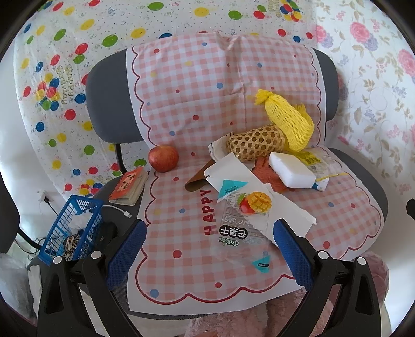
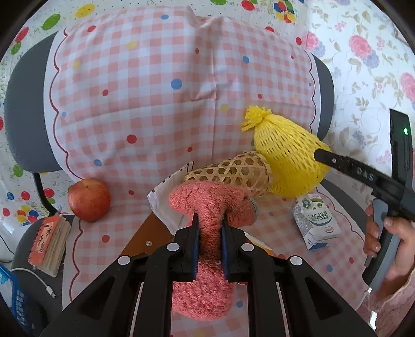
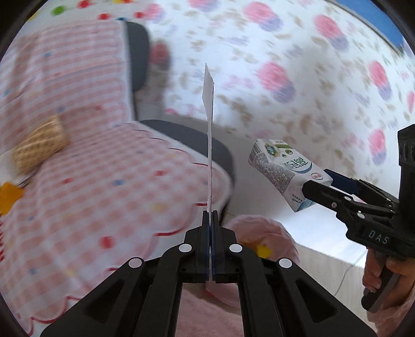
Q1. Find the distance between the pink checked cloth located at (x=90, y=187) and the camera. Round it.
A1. around 20 cm

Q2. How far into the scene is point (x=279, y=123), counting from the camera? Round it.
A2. around 51 cm

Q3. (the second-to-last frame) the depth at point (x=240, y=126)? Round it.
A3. around 27 cm

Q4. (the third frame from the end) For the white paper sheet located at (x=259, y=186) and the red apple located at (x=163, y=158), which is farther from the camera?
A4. the red apple

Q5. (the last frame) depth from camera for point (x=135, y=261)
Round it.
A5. around 6 cm

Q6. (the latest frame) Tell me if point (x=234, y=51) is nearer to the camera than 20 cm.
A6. nope

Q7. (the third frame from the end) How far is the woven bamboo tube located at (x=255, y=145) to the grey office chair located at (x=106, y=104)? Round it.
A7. around 41 cm

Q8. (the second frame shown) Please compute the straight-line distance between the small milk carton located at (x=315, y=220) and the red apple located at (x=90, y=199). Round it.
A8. around 38 cm

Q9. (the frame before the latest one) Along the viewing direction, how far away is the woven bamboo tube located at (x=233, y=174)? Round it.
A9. around 23 cm

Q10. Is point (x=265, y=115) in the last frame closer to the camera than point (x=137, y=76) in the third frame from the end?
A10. nope

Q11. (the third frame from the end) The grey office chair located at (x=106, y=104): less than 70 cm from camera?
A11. yep

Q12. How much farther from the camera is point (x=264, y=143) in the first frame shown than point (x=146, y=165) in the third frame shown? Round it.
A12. 9 cm

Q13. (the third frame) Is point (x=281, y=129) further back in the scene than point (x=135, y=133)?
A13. yep

